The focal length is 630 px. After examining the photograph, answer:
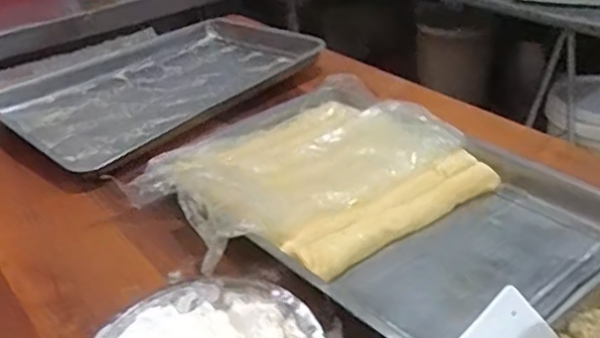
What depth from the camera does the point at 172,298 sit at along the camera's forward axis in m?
0.68

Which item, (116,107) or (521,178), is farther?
(116,107)

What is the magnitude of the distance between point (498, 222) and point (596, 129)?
1.15m

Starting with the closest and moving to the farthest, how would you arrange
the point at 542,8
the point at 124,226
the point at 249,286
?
the point at 249,286 → the point at 124,226 → the point at 542,8

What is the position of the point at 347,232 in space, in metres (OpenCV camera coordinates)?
(0.063, 0.084, 0.828)

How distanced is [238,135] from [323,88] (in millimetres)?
197

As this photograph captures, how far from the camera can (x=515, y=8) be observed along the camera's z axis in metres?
1.77

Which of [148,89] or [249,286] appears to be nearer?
[249,286]

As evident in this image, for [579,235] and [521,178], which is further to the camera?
[521,178]

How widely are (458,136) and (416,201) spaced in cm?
15.8

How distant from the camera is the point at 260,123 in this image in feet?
3.61

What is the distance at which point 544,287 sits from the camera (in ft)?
2.44

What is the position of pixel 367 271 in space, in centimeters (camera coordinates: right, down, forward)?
(8.5, 12.7, 78.7)

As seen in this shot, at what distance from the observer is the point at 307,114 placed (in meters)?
1.12

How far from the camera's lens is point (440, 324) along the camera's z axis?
27.74 inches

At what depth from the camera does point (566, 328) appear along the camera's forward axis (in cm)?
64.9

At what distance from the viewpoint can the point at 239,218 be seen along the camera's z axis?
80.8cm

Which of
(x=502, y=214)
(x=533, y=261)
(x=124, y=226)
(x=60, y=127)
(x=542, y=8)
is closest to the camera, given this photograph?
(x=533, y=261)

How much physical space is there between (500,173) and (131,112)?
0.70m

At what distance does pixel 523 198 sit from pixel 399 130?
21.1 centimetres

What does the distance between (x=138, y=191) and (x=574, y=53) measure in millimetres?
1319

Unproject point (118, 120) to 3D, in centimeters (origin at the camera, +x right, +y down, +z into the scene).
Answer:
(-35.0, -9.4, 122.0)

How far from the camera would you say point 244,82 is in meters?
1.33
